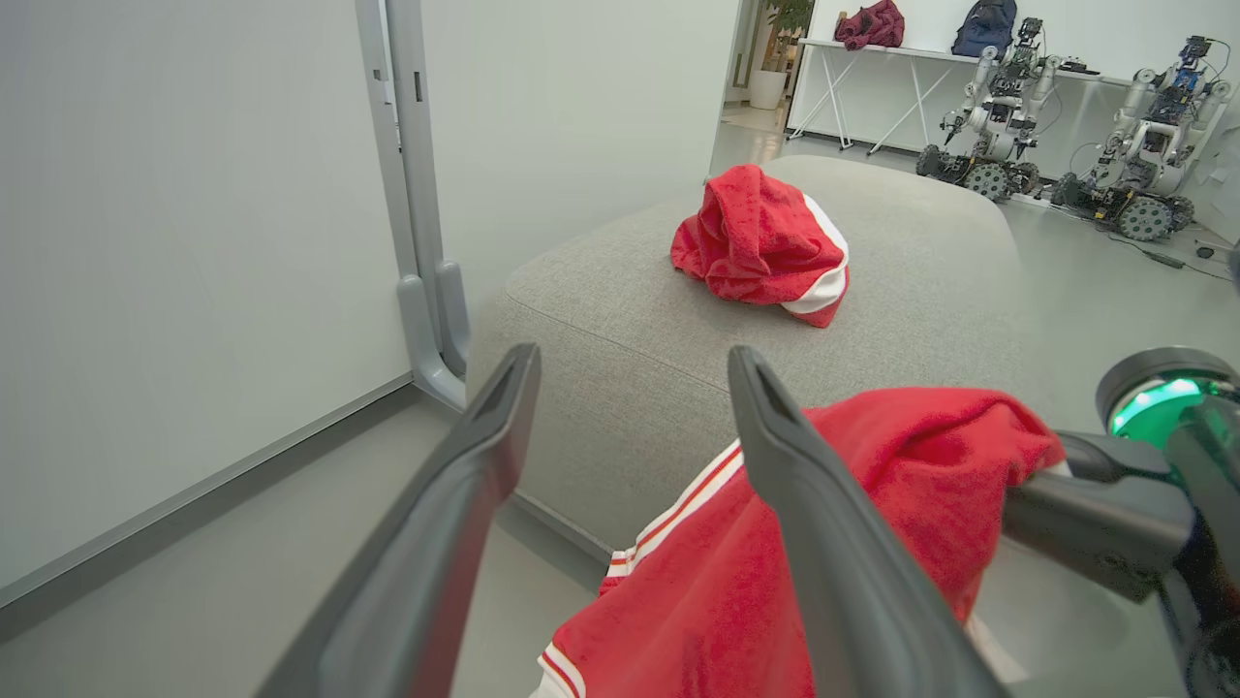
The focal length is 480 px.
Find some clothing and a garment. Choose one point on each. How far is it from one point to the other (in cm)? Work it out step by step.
Clothing: pixel (876, 25), depth ≈ 307.4 cm
Garment: pixel (759, 243), depth ≈ 36.3 cm
Gap in the image plane ≈ 253.6 cm
Depth gap = 307.4 − 36.3 = 271.1 cm
Total distance = √(gap in the image plane² + depth gap²) = √(253.6² + 271.1²) = 371.2 cm
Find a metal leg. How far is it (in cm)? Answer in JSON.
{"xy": [914, 108], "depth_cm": 323.6}
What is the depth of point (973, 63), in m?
2.947
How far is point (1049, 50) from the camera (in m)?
2.796
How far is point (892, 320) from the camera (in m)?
0.420
